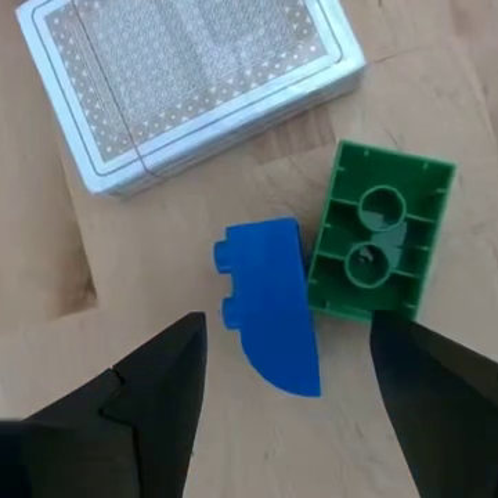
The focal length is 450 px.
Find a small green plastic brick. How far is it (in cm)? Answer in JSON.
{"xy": [390, 186], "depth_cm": 12.5}
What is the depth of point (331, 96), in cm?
14.0
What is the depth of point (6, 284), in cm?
16.2
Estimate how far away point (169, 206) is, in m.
0.153
